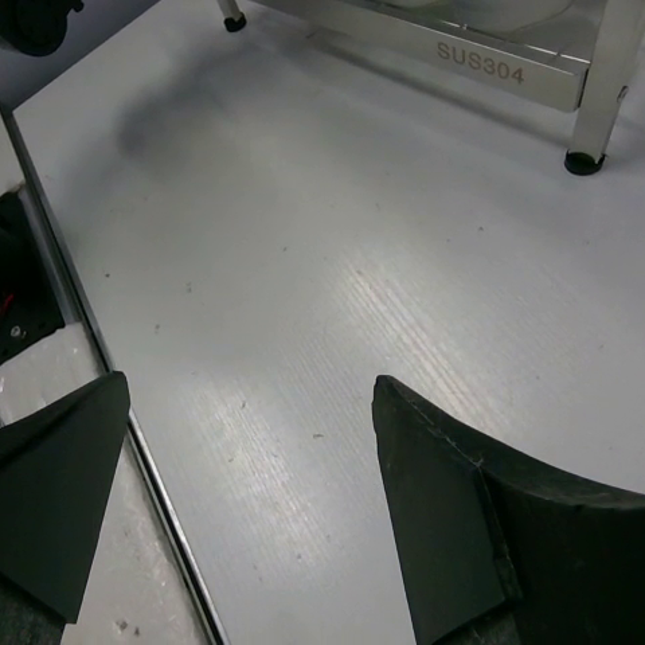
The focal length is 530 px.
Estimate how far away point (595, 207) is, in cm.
34.0
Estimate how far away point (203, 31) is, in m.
0.576
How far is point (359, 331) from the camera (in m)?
0.362
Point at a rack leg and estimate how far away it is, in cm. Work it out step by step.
Position in the image: (597, 90)
Edge pixels: (588, 80), (627, 91)
Size in the image = √((627 − 588)² + (91 − 80)²) = 41 px
True size ≈ 2.2 cm
Depth = focal length × true size / size in the image = 530 × 2.2 / 41 = 28.4 cm
